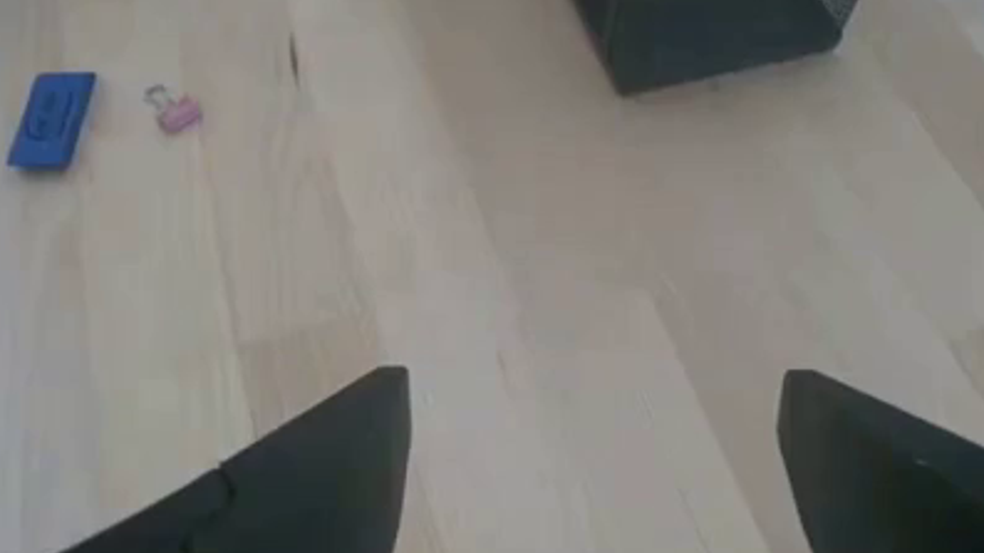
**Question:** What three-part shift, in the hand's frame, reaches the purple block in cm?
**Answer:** Left 19.6 centimetres; up 0.4 centimetres; forward 21.3 centimetres.

